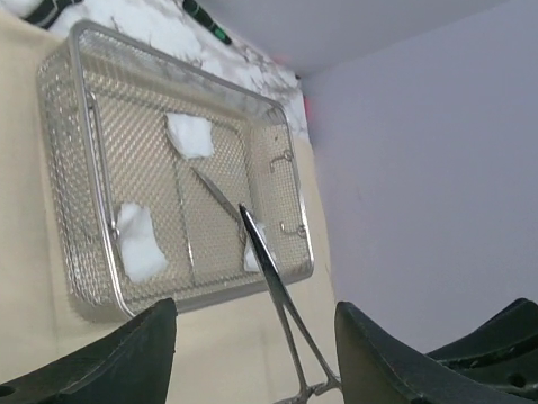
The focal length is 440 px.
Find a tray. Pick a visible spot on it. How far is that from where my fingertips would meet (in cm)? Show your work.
Where the fingertips would meet: at (255, 310), depth ~ 14.9 cm
Tray: at (109, 90), depth ~ 44.4 cm
Ahead = object depth - fingertip depth = 44.4 - 14.9 = 29.5 cm
Right of the fingertips ~ -16.1 cm
Down from the fingertips ~ -18.5 cm
Total distance = sqrt(ahead**2 + right**2 + down**2) = sqrt(29.5**2 + (-16.1)**2 + (-18.5)**2) = 38.4 cm
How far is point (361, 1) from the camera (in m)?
0.668
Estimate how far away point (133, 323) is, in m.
0.121
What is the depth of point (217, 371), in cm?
52.4
